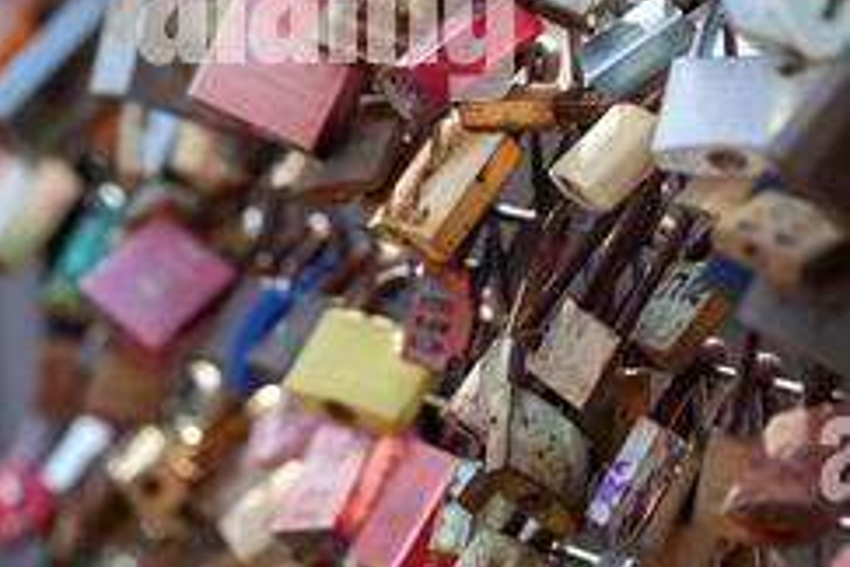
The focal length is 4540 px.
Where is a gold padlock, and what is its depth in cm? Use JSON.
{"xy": [358, 372], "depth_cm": 142.3}
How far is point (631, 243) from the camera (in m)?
1.282
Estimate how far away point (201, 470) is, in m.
1.669
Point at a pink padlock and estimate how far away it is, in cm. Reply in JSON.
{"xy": [459, 57], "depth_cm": 131.3}
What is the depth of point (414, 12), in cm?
133.7
